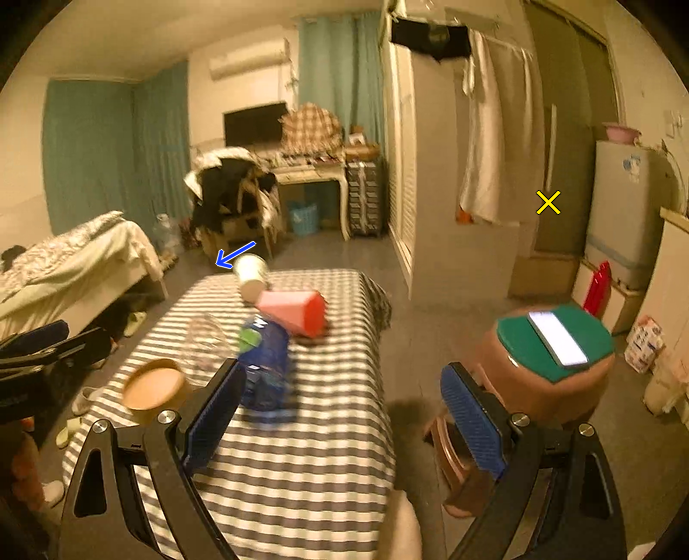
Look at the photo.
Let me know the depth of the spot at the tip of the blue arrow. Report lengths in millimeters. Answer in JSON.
{"estimate_mm": 2060}
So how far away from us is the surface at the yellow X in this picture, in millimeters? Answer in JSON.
{"estimate_mm": 1095}
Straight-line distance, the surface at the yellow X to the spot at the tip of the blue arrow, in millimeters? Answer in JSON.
{"estimate_mm": 2410}
